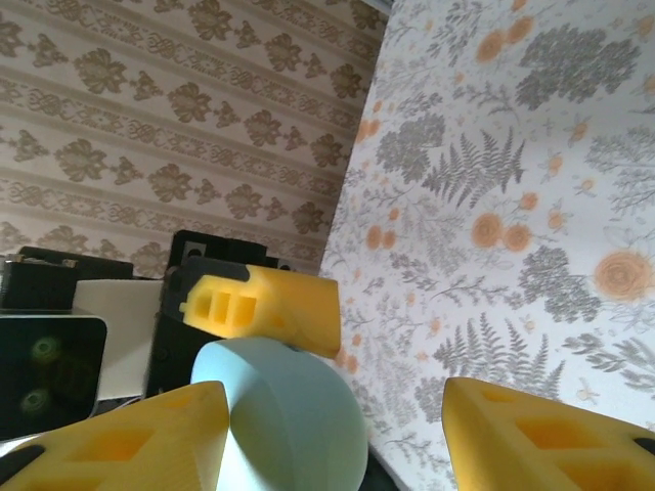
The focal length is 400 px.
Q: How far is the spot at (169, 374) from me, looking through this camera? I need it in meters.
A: 0.163m
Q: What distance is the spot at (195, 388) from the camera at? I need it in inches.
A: 3.4in
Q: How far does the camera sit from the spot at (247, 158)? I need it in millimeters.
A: 745mm
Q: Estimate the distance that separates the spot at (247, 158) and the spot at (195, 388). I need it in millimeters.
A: 699mm
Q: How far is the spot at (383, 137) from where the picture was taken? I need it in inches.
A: 26.4in
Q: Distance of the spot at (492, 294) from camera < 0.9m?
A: Yep
